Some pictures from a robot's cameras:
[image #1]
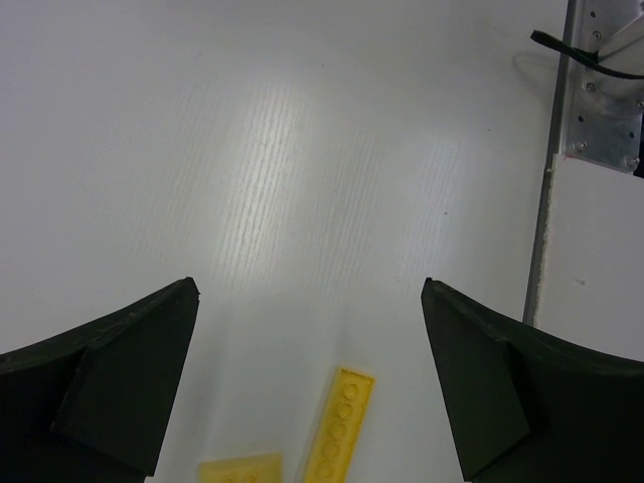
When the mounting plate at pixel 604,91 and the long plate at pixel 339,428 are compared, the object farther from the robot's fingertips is the mounting plate.
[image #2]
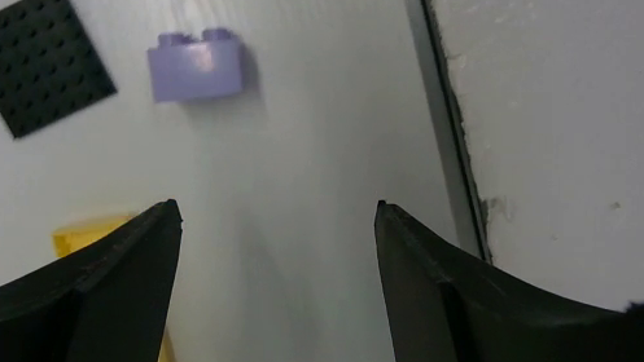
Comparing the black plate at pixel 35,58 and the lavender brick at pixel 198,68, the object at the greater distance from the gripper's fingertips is the black plate.
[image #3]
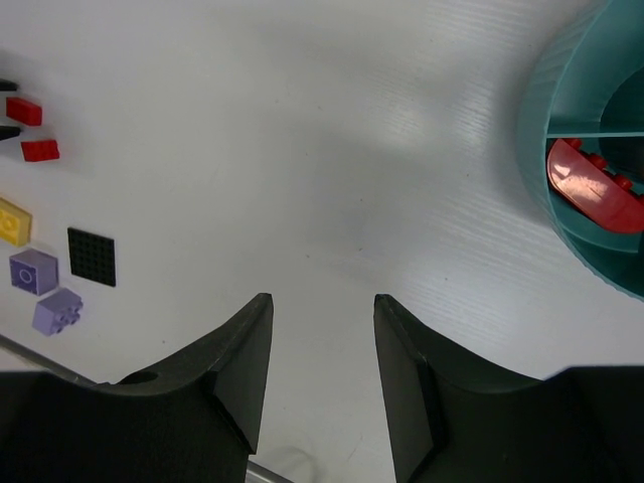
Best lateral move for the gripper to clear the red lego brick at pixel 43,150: right.
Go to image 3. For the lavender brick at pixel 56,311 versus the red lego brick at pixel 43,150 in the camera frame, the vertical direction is down.
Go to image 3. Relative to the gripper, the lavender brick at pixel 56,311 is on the left.
